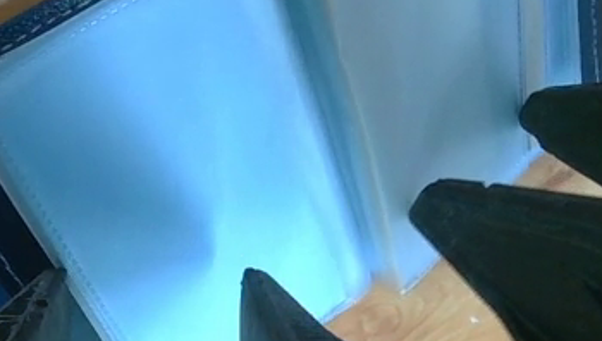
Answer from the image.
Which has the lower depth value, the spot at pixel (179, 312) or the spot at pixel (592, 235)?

spot at pixel (592, 235)

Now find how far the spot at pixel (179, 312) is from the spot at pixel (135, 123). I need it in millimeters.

46

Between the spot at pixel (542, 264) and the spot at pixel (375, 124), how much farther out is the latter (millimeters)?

24

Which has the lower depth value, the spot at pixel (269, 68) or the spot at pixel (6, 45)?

spot at pixel (6, 45)

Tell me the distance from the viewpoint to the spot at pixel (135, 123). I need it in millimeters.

139

